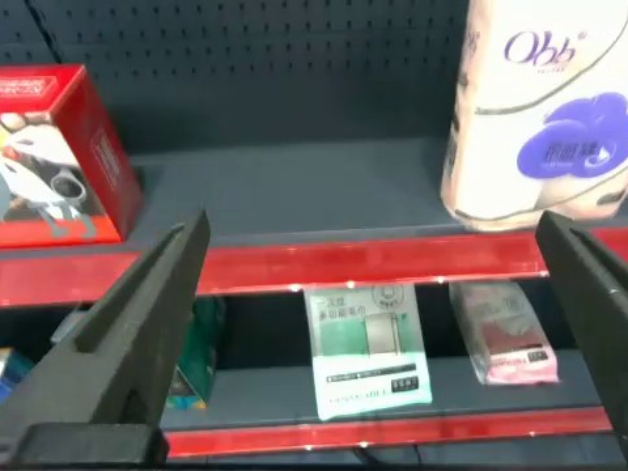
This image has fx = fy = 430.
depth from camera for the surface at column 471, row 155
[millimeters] 303 millimeters.
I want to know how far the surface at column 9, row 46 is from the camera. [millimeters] 547 millimeters.
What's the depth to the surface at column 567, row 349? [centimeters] 66.8 centimeters.
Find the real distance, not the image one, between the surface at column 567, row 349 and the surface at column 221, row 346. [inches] 22.3 inches.
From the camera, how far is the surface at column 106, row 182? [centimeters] 33.9 centimeters.
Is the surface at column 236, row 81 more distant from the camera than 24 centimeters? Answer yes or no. Yes.
